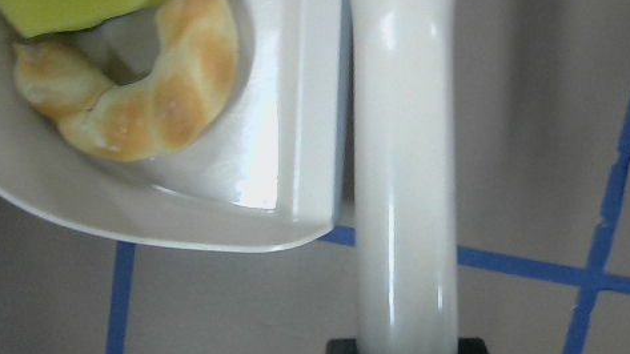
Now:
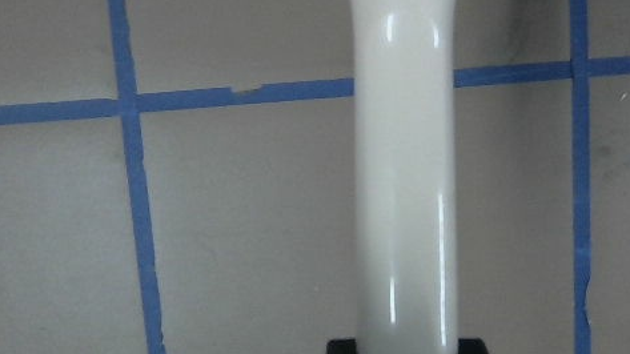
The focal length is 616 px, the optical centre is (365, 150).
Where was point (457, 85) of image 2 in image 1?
out of view
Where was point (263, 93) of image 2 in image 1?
out of view
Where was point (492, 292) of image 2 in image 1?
out of view
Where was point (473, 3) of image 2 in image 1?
out of view
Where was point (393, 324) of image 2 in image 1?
moved
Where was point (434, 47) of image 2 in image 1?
moved
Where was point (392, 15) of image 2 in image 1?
moved
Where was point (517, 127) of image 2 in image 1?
out of view
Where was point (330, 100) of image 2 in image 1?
out of view
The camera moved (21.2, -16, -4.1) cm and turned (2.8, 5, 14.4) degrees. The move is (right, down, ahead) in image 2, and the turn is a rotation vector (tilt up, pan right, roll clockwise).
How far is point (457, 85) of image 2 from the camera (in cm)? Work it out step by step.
In image 1: out of view, so can't triangulate
Estimated depth ≈ 33.7 cm
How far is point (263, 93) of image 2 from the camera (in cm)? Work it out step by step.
In image 1: out of view, so can't triangulate
Estimated depth ≈ 33.1 cm
